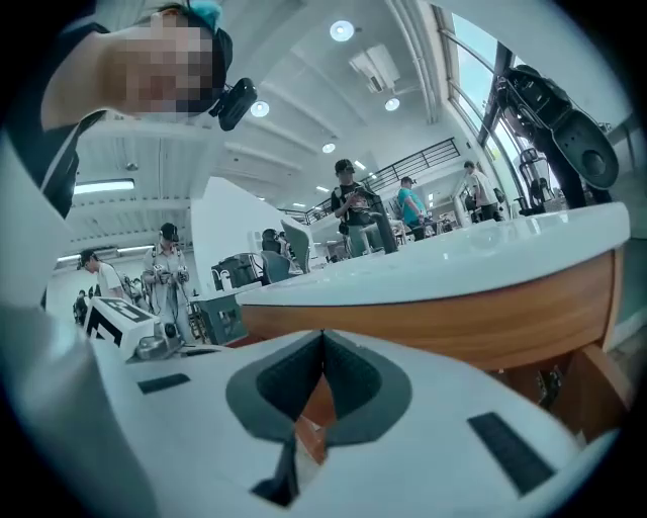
Judging from the image, how far is the surface at 259,242 from the surface at 440,137? Give it in m.
7.05
In this picture, how far from the camera is the surface at 316,323? Give it in m.
0.18
Say how far the surface at 240,265 is from the surface at 416,127. Give it in m.
7.15
